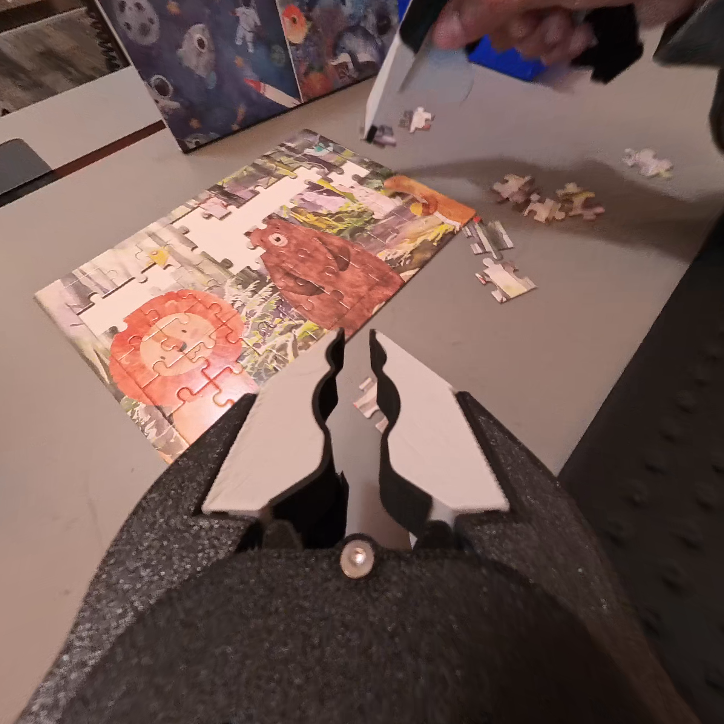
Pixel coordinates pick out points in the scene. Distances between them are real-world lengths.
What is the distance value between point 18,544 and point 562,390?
0.32 metres

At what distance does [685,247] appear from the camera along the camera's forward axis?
0.24 meters

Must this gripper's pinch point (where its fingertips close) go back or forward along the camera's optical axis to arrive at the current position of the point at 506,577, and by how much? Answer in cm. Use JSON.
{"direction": "back", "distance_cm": 10.3}

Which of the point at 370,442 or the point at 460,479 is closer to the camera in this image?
the point at 460,479

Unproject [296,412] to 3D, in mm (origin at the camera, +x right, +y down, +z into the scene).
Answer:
(-19, 14, 87)

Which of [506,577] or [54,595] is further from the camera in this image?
[54,595]

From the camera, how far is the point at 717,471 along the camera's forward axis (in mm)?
151

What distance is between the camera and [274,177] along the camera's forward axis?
0.30 metres

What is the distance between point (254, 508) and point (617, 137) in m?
0.46

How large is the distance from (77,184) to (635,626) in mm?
468

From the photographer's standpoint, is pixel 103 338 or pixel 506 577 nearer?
pixel 506 577

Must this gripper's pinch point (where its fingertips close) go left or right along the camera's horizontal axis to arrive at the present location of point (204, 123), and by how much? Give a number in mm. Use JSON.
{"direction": "left", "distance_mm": 163}

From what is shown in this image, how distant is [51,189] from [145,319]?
8.44 inches

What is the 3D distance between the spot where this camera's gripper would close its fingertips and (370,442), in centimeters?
7.0

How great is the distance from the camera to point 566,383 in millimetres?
195

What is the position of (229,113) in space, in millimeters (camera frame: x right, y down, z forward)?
(-141, -263, 322)

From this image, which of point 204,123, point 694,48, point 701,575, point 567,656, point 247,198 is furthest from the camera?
point 204,123

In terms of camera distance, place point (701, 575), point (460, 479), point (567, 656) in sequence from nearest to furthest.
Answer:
point (567, 656), point (460, 479), point (701, 575)

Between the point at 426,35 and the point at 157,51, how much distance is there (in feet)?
0.82

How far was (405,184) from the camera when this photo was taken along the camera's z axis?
287 millimetres

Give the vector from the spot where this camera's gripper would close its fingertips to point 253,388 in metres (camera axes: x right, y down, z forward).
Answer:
(-0.071, 0.032, 0.047)

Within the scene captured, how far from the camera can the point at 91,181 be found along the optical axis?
30.4cm

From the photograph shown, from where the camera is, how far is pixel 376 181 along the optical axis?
0.29 meters

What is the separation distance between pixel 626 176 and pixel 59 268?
20.00 inches

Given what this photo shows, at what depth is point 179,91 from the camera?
0.29m

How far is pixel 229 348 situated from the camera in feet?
0.70

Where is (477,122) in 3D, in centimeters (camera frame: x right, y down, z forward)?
(12.6, -26.1, 33.1)
